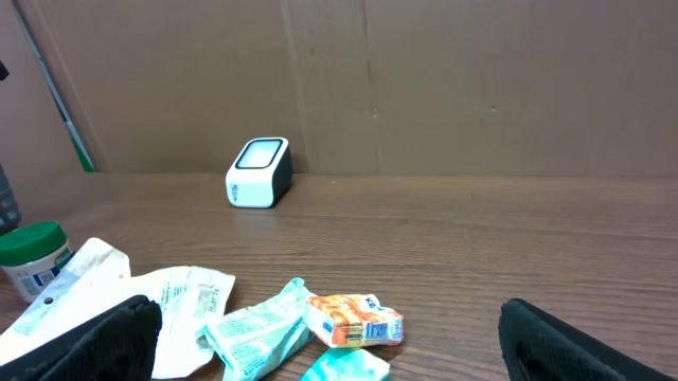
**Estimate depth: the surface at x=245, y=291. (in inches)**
15.6 inches.

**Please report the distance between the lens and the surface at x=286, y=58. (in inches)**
24.4 inches.

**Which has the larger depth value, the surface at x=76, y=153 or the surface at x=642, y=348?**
The surface at x=76, y=153.

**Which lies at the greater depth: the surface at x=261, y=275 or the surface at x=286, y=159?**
The surface at x=286, y=159.

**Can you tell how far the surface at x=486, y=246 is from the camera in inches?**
16.3 inches.

